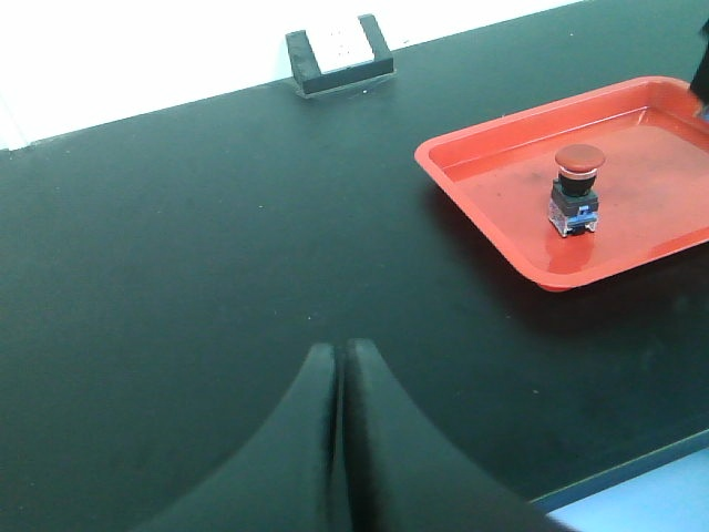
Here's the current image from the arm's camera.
> What is the distance between the camera and point [559, 369]? Tell me briefly.
From the lens, point [559, 369] is about 389 mm away.
> What is the distance between the camera and point [604, 473]? Tell me briefly.
From the lens, point [604, 473] is about 331 mm away.
> What is the distance between the camera and point [294, 513]? Tell me briefly.
From the lens, point [294, 513] is about 59 mm away.
